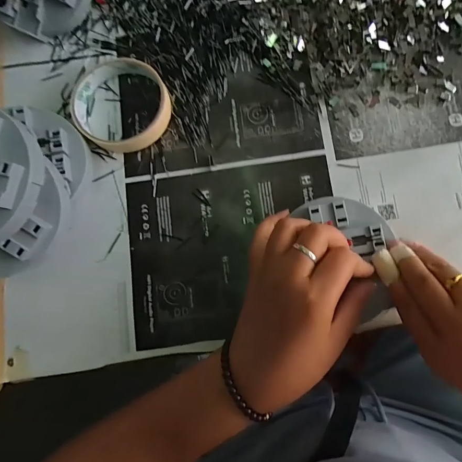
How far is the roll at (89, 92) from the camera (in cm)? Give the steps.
Opposite edges: (68, 105), (172, 105)
Actual size ≈ 9.3 cm
Apparent size = 172 - 68 = 104 px
Focal length ≈ 340 px
Depth = focal length × actual size / apparent size = 340 × 9.3 / 104 = 30.4 cm
